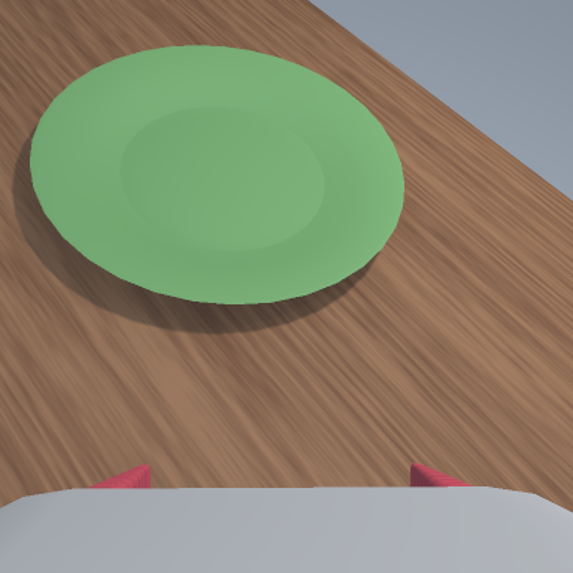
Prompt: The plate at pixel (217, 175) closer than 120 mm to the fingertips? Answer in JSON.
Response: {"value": false}

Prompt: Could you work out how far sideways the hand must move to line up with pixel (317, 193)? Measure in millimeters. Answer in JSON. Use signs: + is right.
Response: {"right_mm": 25}

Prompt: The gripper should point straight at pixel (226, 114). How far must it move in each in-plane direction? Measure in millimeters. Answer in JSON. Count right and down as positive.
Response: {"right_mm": -40, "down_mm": -167}

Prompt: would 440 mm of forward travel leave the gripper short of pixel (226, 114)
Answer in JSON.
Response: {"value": false}

